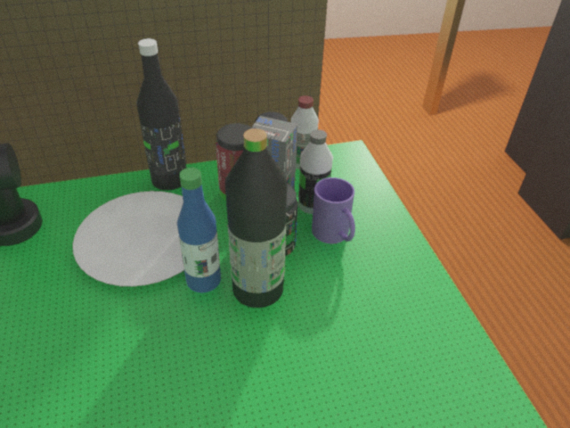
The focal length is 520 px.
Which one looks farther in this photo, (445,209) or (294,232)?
(445,209)

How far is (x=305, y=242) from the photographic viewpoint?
3.171ft

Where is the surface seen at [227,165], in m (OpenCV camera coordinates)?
(-0.108, -0.091, 0.973)

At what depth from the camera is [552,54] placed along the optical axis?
91.60 inches

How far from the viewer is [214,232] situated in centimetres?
80.4

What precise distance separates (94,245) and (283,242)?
374 millimetres

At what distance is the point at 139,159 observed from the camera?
1497mm

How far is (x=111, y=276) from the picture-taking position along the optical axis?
0.879m

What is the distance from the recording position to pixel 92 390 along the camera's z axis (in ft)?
2.427

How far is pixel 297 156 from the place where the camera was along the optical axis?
1.109 m

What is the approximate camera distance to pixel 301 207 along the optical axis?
40.53 inches

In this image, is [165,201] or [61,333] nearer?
[61,333]

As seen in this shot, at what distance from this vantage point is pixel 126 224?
98.6cm

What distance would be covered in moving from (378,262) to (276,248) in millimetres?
246

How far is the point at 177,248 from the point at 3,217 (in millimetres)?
312

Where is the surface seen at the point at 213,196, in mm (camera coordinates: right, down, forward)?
(-147, -36, 1058)

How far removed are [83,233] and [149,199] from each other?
142mm

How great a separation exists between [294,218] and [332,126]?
2.104 metres

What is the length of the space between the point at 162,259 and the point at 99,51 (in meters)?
0.631

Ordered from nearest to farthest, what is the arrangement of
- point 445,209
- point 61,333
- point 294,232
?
point 61,333 → point 294,232 → point 445,209

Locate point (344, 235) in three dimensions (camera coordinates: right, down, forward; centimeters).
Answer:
(10.8, 4.0, 94.2)

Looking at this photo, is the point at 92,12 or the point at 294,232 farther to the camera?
the point at 92,12

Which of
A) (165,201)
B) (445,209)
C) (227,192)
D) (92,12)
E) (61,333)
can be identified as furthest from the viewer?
(445,209)
